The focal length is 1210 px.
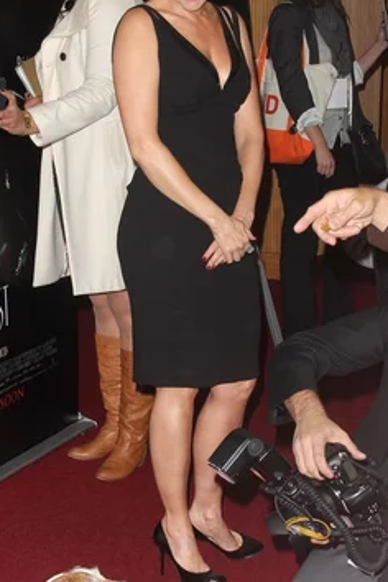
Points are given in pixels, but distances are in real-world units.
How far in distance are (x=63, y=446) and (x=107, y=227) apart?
2.99ft

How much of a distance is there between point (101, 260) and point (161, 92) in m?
0.80

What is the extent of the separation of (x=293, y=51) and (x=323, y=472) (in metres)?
2.51

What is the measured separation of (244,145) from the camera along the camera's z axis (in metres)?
3.16

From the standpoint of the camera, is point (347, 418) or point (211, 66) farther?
point (347, 418)

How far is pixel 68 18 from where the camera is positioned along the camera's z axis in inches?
141

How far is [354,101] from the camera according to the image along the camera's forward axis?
4700 mm

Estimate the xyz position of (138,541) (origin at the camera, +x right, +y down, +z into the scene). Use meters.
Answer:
(-0.16, 0.72, 3.46)

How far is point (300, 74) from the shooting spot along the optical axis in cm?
448

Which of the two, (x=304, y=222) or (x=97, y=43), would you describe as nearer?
(x=304, y=222)

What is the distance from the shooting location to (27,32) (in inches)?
145

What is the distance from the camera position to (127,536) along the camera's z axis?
3487 mm

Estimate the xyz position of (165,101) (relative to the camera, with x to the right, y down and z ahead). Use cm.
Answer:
(-7, -46, 296)

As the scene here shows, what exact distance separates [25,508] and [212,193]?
123 centimetres

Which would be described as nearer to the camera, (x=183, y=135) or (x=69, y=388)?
(x=183, y=135)

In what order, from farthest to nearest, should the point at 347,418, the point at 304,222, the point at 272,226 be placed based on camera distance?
1. the point at 272,226
2. the point at 347,418
3. the point at 304,222

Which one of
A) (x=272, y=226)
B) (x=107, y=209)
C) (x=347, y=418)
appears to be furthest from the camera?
(x=272, y=226)

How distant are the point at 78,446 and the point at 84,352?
982 mm

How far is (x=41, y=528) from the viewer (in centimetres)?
353

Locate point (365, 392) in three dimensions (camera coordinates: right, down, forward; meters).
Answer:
(0.65, 0.38, 4.56)

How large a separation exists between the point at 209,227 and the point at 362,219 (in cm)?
108

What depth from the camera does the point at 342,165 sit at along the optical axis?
4.74m

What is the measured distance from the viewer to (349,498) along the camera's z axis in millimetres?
2263
